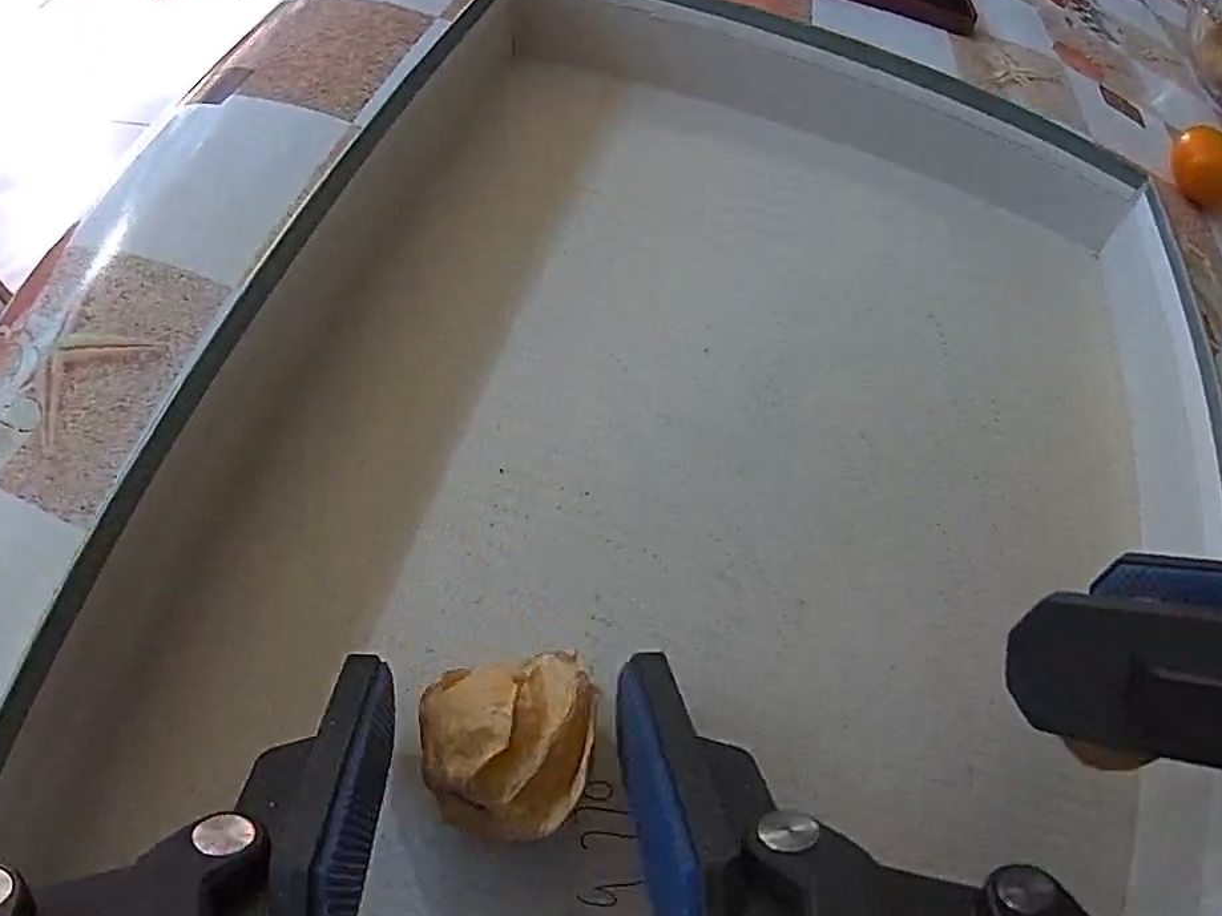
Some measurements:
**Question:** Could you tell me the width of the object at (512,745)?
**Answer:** 2.6 centimetres

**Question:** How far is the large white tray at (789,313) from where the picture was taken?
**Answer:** 18.2 centimetres

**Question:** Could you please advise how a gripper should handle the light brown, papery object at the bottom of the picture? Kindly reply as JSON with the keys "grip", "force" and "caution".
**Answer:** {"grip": "close both jaws evenly around its sides", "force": "light", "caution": "its thin, papery outer layer looks easy to crush or tear"}

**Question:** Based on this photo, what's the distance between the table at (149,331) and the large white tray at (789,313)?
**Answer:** 14.7 centimetres

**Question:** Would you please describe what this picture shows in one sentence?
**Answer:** A gripper with black and blue jaws is positioned around a light brown, papery object inside a large, shallow white box with a dark rim, which rests on a surface covered with a beach-patterned cloth, with a round orange object outside the box.

